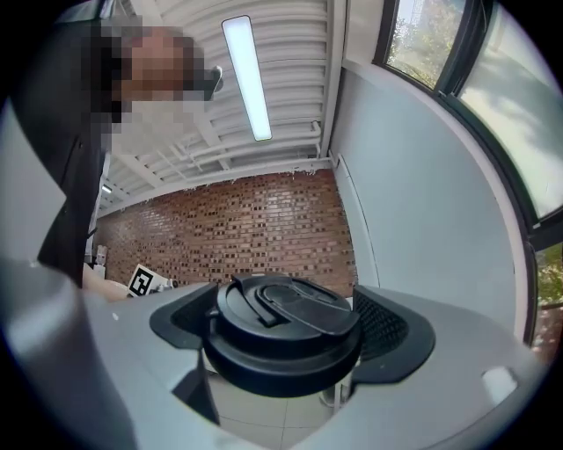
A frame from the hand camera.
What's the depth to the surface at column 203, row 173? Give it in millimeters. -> 2166
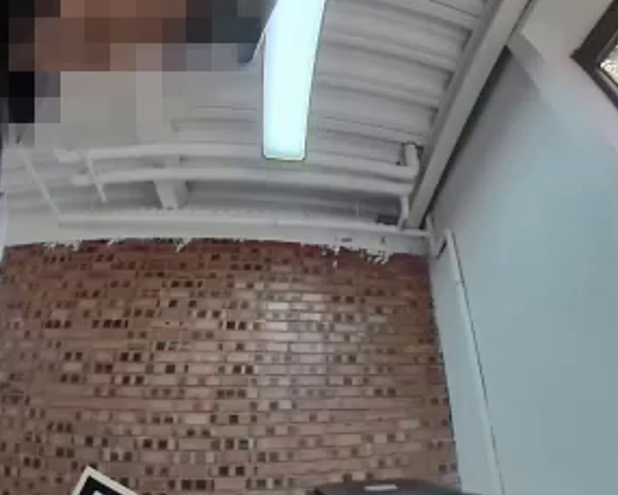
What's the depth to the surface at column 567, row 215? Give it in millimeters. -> 822
